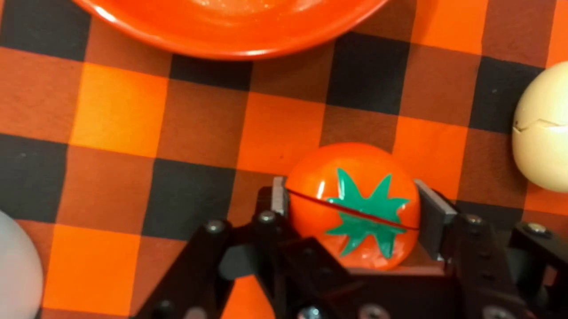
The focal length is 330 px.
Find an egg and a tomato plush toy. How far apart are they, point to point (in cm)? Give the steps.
Egg: at (541, 112), depth: about 15.2 cm
Tomato plush toy: at (349, 186), depth: about 13.2 cm
Gap across the image: about 9.9 cm
Depth gap = 15.2 - 13.2 = 2.0 cm
Total distance = sqrt(gap across the image^2 + depth gap^2) = sqrt(9.9^2 + 2.0^2) = 10.1 cm
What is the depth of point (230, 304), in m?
0.171
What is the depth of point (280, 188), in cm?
14.8
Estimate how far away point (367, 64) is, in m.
0.173
